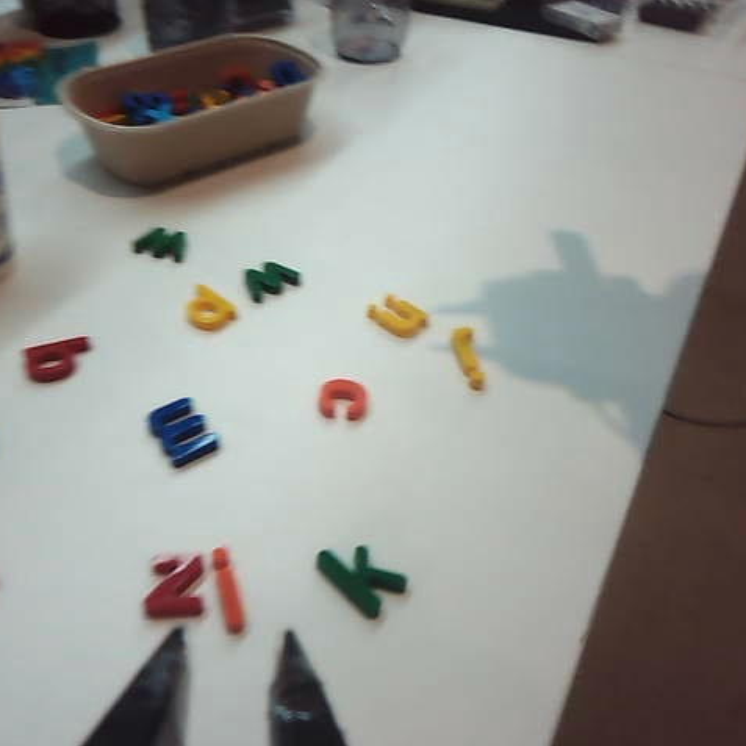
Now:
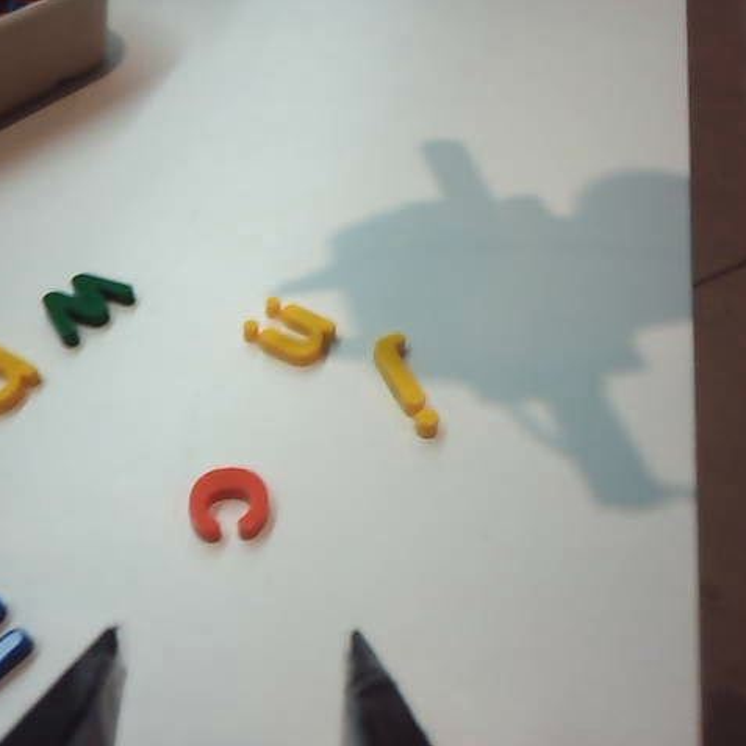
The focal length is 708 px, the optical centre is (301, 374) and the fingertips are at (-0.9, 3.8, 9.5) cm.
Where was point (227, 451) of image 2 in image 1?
[344, 372]
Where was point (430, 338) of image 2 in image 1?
[495, 336]
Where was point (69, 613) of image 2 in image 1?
[239, 435]
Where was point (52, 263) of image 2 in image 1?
[252, 252]
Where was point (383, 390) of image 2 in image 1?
[452, 358]
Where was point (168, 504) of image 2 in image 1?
[304, 394]
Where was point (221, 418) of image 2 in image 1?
[344, 355]
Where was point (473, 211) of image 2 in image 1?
[541, 267]
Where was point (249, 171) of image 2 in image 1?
[388, 218]
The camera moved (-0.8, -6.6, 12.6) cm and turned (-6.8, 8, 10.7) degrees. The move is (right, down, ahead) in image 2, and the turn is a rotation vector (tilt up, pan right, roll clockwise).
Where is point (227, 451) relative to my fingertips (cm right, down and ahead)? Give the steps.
Same point in image 1: (344, 372)
Lens distortion: small
Corrected for the turn = (344, 372) rotated by (6.8, -8, -10.7) degrees = (236, 289)
Parallax in y = 289 − 451 = -162 px
Pixels from centre = 289 − 374 = -85 px
Depth = (focal length × move down − pixels from centre × move ahead) / parallax = (708 × (-6.6) − (-85) × 12.6) / (-162) = (-4672.8 − (-1071)) / (-162) = -3601.8 / (-162) = 22.2 cm
Right of the camera = (x − centre x) × depth / focal length = (227 − 301) × 22.2 / 708 = -2.3 cm
Down from the camera = (y − centre y) × depth / focal length = (451 − 374) × 22.2 / 708 = 2.4 cm
From the fingertips = (right, down, depth) − fingertips = (-2.3, 2.4, 22.2) − (-0.9, 3.8, 9.5) = (-1.4, -1.4, 12.7) cm
Between the fingers? no
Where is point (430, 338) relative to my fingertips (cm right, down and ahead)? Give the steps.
Same point in image 1: (495, 336)
Lens distortion: small
Corrected for the turn = (495, 336) rotated by (6.8, -8, -10.7) degrees = (377, 227)
Parallax in y = 227 − 338 = -111 px
Pixels from centre = 227 − 374 = -147 px
Depth = (focal length × move down − pixels from centre × move ahead) / parallax = (708 × (-6.6) − (-147) × 12.6) / (-111) = (-4672.8 − (-1852.2)) / (-111) = -2820.6 / (-111) = 25.4 cm
Right of the camera = (x − centre x) × depth / focal length = (430 − 301) × 25.4 / 708 = 4.6 cm
Down from the camera = (y − centre y) × depth / focal length = (338 − 374) × 25.4 / 708 = -1.3 cm
From the fingertips = (right, down, depth) − fingertips = (4.6, -1.3, 25.4) − (-0.9, 3.8, 9.5) = (5.5, -5.1, 15.9) cm
Between the fingers? no
